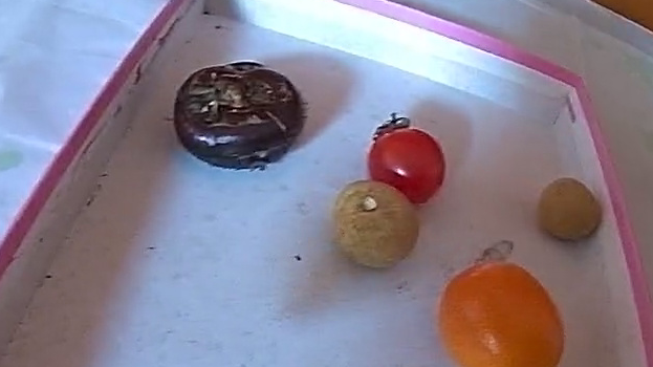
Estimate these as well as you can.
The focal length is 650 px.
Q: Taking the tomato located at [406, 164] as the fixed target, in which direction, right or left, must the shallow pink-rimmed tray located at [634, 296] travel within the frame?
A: left
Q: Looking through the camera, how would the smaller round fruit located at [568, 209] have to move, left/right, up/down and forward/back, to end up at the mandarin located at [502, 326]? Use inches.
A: left by 2.1, then down by 1.4, then back by 2.3
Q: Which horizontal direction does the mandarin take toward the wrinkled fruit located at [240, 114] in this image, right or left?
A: left
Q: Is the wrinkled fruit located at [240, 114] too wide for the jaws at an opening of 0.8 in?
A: Yep
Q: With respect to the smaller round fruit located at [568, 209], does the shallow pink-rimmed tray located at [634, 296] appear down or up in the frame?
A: down
